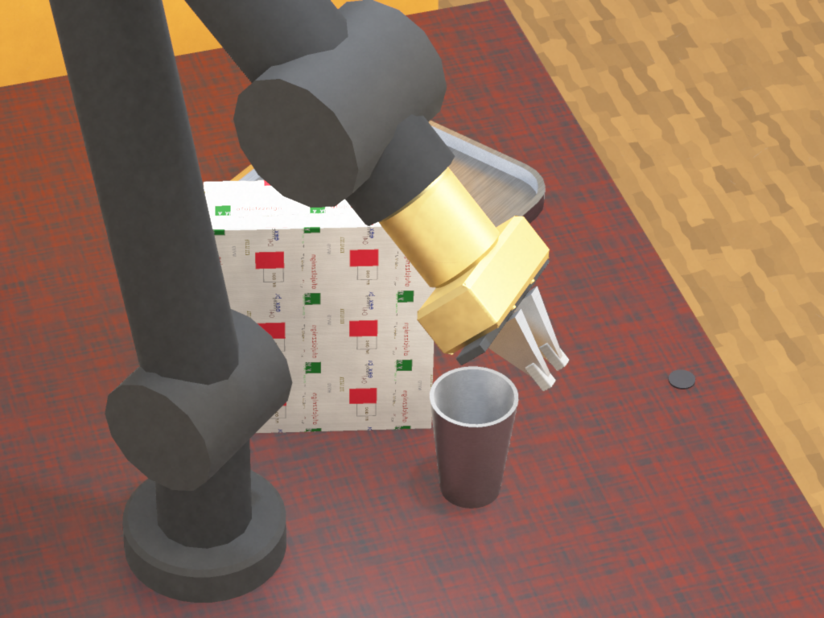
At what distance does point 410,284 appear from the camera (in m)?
2.15

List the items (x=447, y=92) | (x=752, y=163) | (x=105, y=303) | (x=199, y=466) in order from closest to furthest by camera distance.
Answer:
(x=199, y=466)
(x=105, y=303)
(x=447, y=92)
(x=752, y=163)

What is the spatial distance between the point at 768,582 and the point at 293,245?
43.3cm

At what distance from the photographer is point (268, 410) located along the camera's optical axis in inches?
80.70

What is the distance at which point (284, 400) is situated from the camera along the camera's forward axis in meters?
2.07

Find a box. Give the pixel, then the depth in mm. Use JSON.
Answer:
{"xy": [327, 308], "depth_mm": 2162}

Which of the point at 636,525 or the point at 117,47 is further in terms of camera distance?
the point at 636,525

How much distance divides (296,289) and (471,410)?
16.6cm

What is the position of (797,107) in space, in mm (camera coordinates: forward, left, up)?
(3818, -512, 268)

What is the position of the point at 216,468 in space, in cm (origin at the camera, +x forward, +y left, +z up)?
(201.7, 13.8, -11.2)

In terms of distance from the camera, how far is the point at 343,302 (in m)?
2.16

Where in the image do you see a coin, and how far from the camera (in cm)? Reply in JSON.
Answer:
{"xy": [681, 379], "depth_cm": 229.7}

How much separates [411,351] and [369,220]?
42.4 cm

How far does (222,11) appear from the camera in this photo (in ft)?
5.74

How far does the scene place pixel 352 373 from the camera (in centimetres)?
220.8

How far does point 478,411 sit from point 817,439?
122.8 centimetres

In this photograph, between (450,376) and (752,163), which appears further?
(752,163)

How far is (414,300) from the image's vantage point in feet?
7.09

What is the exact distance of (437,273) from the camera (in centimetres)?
178.6
